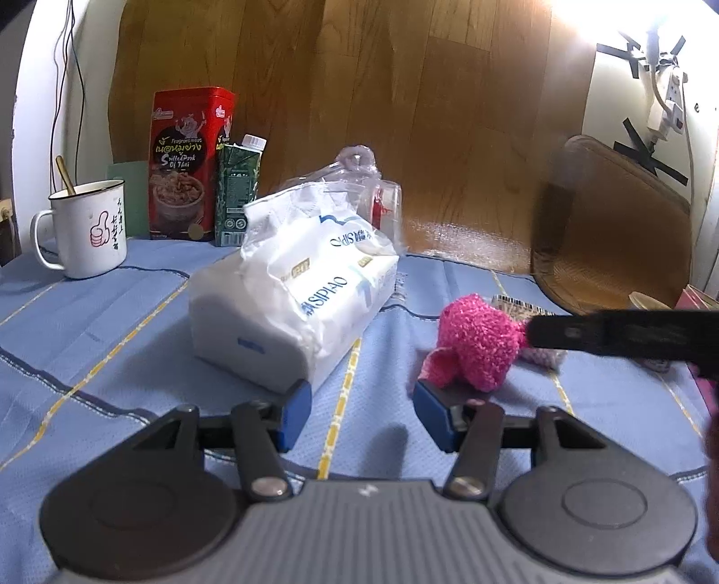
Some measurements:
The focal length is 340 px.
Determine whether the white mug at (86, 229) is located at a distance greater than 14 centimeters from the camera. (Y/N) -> Y
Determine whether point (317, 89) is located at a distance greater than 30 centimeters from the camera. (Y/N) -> Y
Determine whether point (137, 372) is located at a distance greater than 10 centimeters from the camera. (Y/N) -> Y
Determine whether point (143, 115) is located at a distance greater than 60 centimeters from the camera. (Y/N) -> N
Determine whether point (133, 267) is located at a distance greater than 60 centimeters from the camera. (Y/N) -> N
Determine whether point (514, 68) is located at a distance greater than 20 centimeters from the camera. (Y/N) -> Y
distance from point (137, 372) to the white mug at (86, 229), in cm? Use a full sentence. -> The vector from point (137, 372) to the white mug at (86, 229) has a length of 17.6 centimeters.
